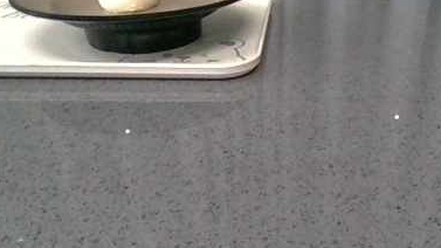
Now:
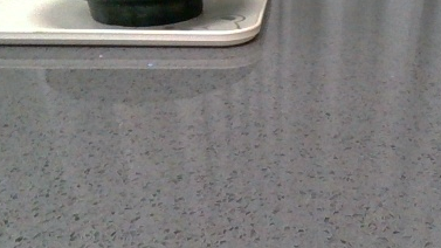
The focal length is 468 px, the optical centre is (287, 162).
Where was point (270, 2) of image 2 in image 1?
[271, 20]
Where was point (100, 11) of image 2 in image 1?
[96, 37]
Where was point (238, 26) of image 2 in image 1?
[237, 53]
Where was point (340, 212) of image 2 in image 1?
out of view
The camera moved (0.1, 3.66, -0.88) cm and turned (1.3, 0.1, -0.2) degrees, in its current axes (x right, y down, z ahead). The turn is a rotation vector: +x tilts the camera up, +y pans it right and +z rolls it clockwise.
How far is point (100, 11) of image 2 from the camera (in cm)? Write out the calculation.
In image 1: (96, 37)
Lens distortion: small
Corrected for the turn = (96, 37) rotated by (-1.3, -0.1, 0.2) degrees = (97, 48)
Parallax in y = 48 - 11 = 37 px
Pixels from centre = 48 - 162 = -114 px
Depth = (focal length * move down - pixels from centre * move ahead) / parallax = (468 * 3.66 - (-114) * (-0.88)) / 37 = (1712.88 - 100.32) / 37 = 1612.56 / 37 = 43.6 cm
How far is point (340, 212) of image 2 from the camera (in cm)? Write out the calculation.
In image 1: out of view, so can't triangulate
Depth ≈ 19.6 cm
